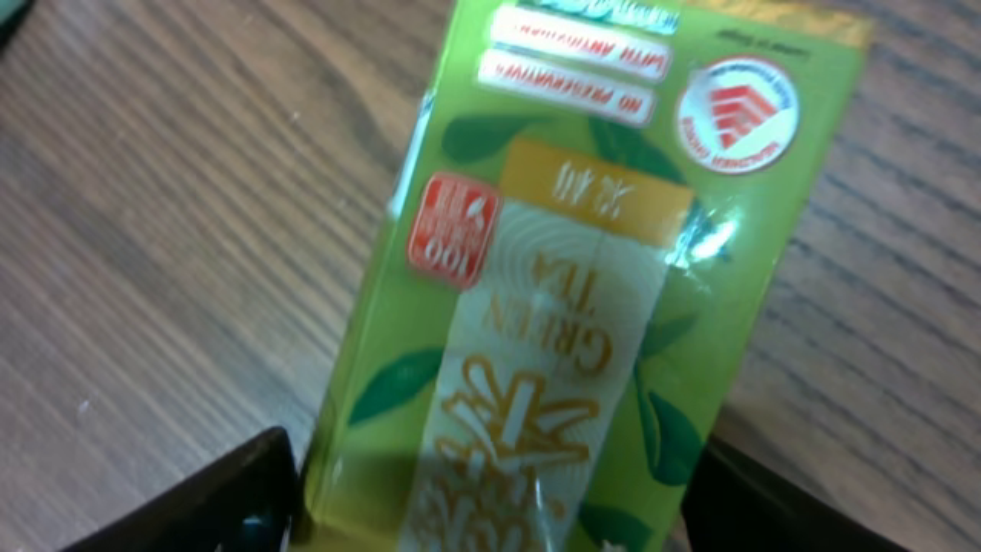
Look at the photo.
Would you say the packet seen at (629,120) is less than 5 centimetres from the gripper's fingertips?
no
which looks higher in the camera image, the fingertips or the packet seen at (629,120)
the packet seen at (629,120)
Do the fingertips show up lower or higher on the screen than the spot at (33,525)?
higher
